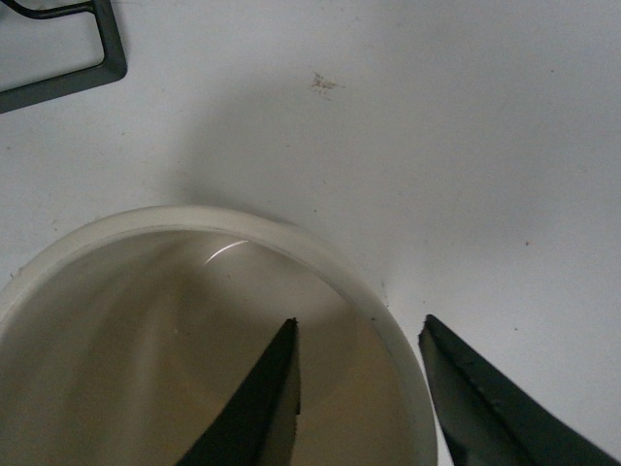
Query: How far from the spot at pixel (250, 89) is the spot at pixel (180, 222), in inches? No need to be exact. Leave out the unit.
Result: 4
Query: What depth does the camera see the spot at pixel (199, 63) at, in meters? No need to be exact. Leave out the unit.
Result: 0.16
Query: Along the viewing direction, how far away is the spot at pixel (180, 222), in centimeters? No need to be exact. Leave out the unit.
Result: 7
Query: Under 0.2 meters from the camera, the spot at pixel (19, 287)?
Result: Yes.
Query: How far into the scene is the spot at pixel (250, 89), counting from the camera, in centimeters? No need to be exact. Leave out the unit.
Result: 15
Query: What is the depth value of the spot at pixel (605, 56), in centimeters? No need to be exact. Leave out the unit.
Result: 15
